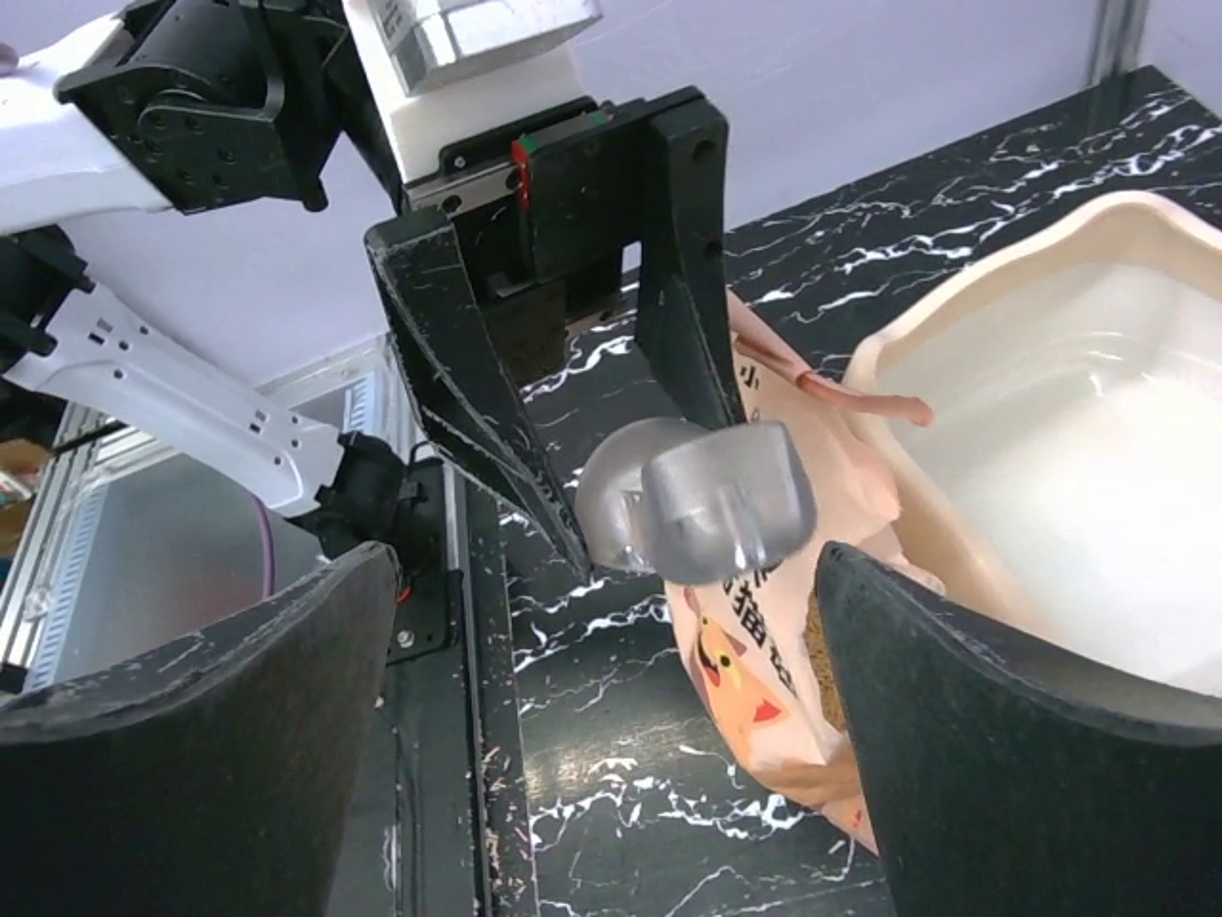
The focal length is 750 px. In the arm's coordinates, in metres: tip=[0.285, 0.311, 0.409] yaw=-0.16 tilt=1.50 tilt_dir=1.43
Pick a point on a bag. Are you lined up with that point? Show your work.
Bag: pixel (739, 629)
Spot straight below the gripper: (815, 857)
Gap right in the picture: about -0.008 m
Gap up in the picture: about 0.083 m
Picture right, in the arm's axes = (cos(yaw), sin(yaw)) = (cos(-0.16), sin(-0.16)) = (0.987, -0.159)
Picture up, in the arm's axes = (-sin(yaw), cos(yaw)) = (0.159, 0.987)
Move = gap right * picture right + gap up * picture up = -0.008 * (0.987, -0.159) + 0.083 * (0.159, 0.987) = (0.005, 0.083) m
New position = tip + move = (0.285, 0.311) + (0.005, 0.083) = (0.290, 0.394) m
Distance to move = sqrt(0.005^2 + 0.083^2) = 0.083 m
Lined up (within 0.02 m)? 0.083 >= 0.02, so no
